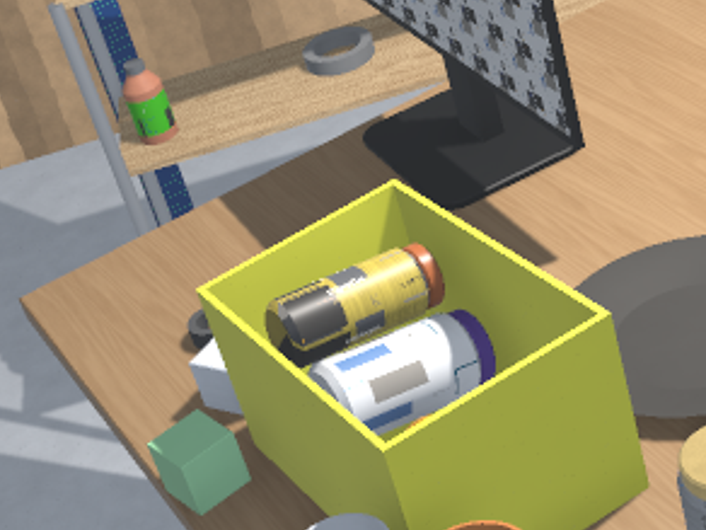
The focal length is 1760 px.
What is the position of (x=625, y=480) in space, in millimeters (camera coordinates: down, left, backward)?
(165, -208, -1349)

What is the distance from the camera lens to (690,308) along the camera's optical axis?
5.024ft

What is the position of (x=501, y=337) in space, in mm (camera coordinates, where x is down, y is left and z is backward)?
(60, -123, -1462)

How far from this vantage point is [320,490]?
1.418 meters

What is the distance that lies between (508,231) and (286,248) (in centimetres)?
31.7

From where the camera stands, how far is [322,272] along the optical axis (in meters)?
1.502

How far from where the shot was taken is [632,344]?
151.1 centimetres

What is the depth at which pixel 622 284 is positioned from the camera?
1572 millimetres

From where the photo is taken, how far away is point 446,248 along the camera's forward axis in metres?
1.471

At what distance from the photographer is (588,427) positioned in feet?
4.291

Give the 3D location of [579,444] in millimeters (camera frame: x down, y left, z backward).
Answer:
(133, -168, -1309)

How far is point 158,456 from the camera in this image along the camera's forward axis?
148.1cm

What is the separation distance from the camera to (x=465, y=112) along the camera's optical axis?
1.857 m
